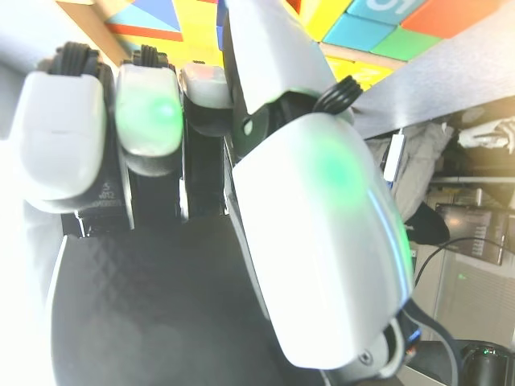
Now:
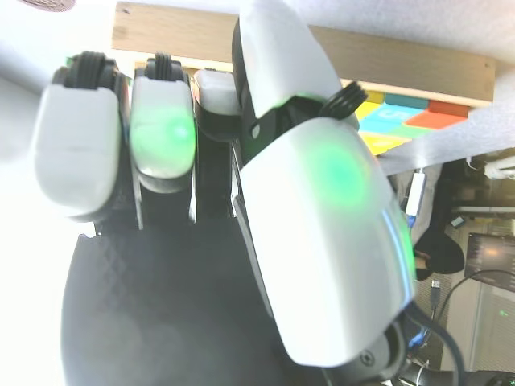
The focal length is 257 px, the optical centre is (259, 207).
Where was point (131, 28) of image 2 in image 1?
out of view
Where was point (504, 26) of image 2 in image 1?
out of view
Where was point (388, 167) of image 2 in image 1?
[366, 127]
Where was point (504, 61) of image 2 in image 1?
out of view
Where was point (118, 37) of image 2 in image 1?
out of view
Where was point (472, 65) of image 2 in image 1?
out of view
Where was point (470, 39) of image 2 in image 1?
out of view
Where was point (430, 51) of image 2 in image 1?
out of view
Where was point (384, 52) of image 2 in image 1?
out of view
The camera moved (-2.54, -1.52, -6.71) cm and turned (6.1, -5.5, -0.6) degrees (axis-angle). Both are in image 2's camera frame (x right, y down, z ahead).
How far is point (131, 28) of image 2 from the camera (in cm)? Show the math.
In image 1: out of view, so can't triangulate
Depth by eye ≈ 15.1 cm
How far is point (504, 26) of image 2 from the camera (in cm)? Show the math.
In image 1: out of view, so can't triangulate
Depth by eye ≈ 13.4 cm
